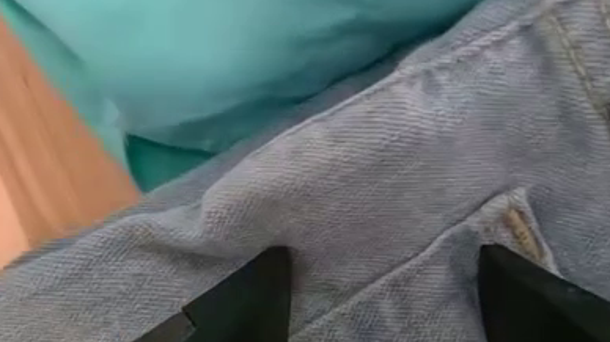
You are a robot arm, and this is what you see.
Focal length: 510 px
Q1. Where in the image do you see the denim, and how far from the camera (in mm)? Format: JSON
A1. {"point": [458, 135], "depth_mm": 104}

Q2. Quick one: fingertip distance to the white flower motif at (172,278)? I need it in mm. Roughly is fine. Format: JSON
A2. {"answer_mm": null}

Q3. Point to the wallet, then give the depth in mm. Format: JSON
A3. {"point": null, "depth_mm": null}

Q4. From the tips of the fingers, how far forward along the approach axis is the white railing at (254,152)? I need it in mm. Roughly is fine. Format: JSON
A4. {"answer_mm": null}

